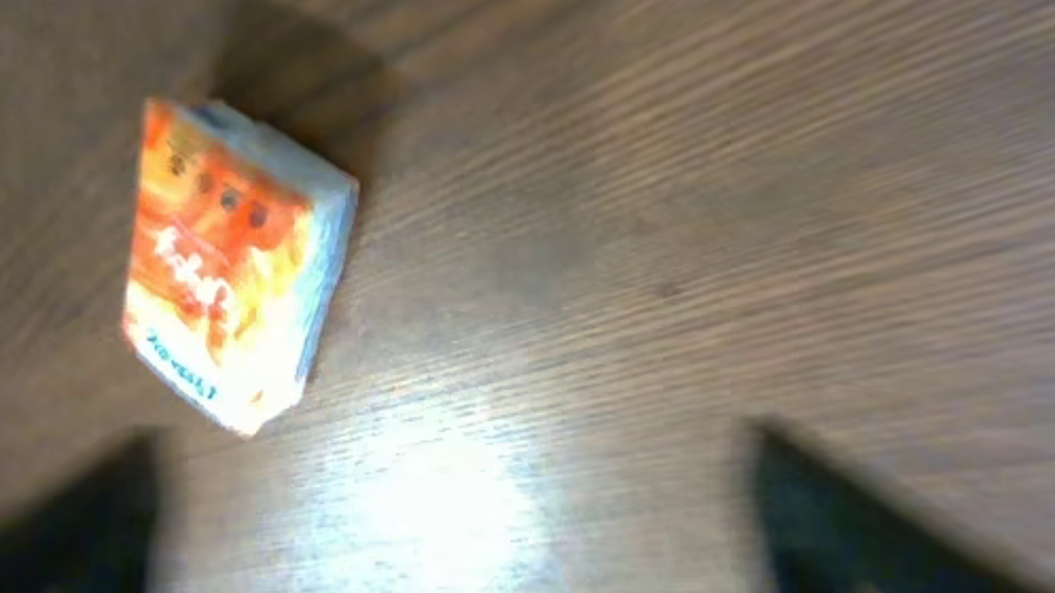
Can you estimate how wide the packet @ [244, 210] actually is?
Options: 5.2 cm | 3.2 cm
5.2 cm
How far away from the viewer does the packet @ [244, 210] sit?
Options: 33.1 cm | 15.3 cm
15.3 cm
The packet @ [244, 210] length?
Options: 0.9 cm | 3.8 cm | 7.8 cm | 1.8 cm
7.8 cm
